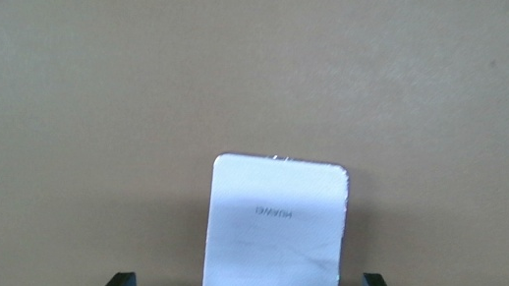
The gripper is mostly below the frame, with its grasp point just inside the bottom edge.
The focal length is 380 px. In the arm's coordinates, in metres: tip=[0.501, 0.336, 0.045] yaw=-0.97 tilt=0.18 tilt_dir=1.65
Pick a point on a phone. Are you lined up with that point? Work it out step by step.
Phone: pixel (276, 238)
Going straight down, the gripper lands at: (265, 254)
Offset right in the picture ≈ 0.006 m
Offset up in the picture ≈ 0.009 m
Picture right, in the arm's axes = (cos(yaw), sin(yaw)) = (cos(-0.97), sin(-0.97)) = (0.565, -0.825)
Picture up, in the arm's axes = (-sin(yaw), cos(yaw)) = (0.825, 0.565)
Move = offset right · picture right + offset up · picture up = 0.006 · (0.565, -0.825) + 0.009 · (0.825, 0.565) = (0.011, 0.000) m
Target = tip + move = (0.501, 0.336) + (0.011, 0.000) = (0.512, 0.336) m
Distance to move = √(0.011² + 0.000²) = 0.011 m
Lined up (within 0.02 m)? 0.011 < 0.02, so yes
